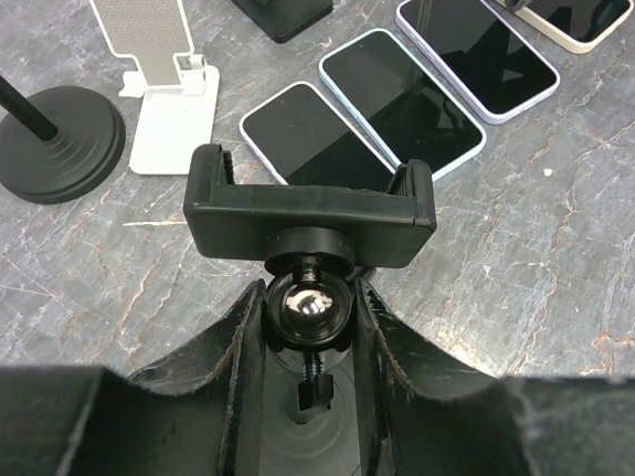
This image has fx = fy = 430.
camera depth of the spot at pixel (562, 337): 29.8 cm
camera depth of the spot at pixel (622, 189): 33.3 cm
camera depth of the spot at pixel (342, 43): 40.0 cm
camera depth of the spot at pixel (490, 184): 34.1 cm
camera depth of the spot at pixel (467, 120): 34.8 cm
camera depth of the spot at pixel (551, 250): 32.0 cm
